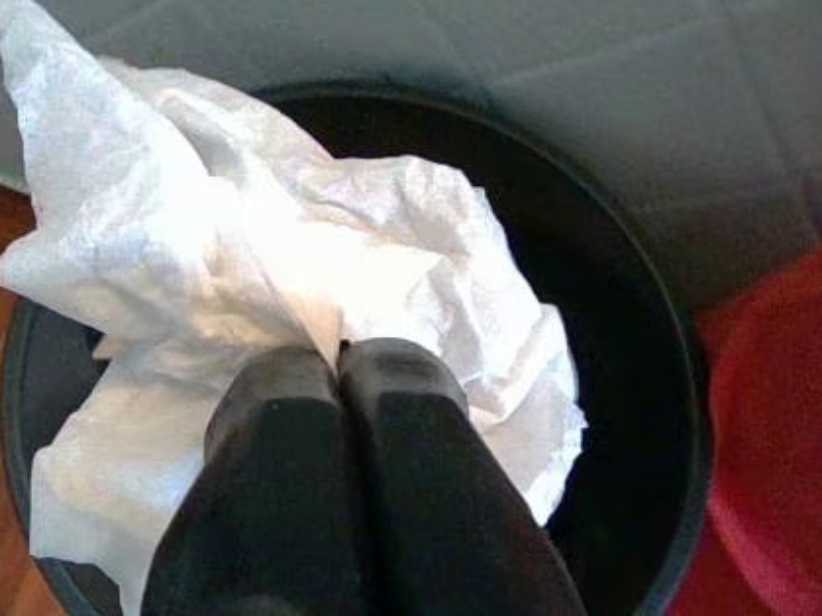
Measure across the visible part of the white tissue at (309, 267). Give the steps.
Real span ≈ 7.2 cm
Edges: (39, 302), (504, 242)
Span in the image = √((504 − 39)² + (302 − 242)²) = 469 px
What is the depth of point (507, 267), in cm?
12.7
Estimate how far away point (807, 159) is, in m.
0.342
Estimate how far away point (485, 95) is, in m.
0.366
